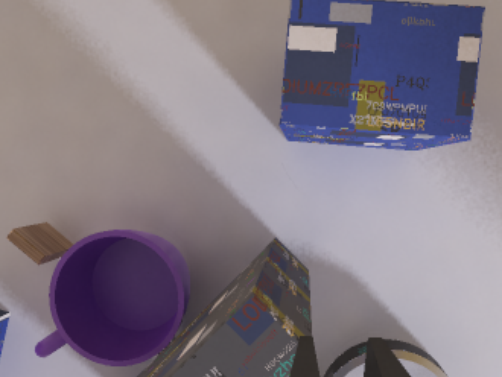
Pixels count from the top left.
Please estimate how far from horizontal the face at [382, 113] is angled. 0 deg
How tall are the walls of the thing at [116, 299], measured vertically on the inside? 0.053 m
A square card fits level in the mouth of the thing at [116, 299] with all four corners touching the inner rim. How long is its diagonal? 0.070 m
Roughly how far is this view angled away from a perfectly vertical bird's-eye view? 5 deg
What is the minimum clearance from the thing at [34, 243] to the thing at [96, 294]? 0.010 m
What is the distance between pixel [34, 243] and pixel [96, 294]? 0.060 m
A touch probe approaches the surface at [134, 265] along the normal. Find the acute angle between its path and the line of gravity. 0 deg
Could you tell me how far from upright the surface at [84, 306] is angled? 7 deg
